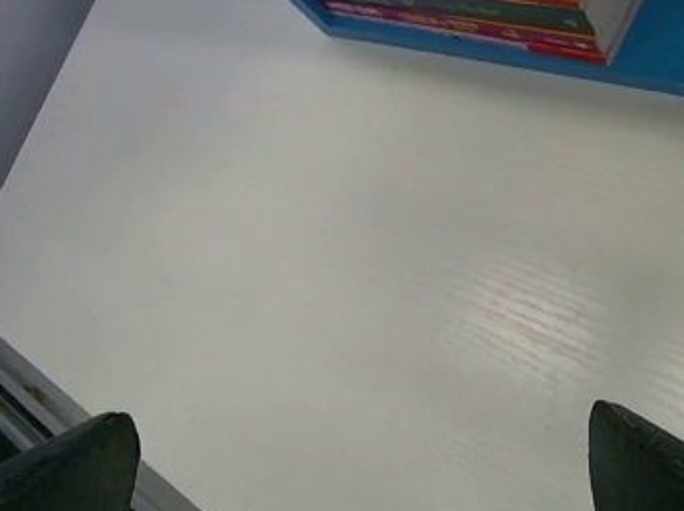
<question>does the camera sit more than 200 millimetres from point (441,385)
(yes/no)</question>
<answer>Yes.</answer>
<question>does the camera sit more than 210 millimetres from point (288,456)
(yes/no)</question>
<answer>Yes.</answer>
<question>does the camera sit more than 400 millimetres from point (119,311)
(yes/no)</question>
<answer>Yes.</answer>
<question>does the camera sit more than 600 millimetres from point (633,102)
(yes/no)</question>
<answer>No.</answer>
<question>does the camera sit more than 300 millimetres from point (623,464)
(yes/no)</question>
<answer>No.</answer>
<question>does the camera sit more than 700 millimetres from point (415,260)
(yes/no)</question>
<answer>No.</answer>
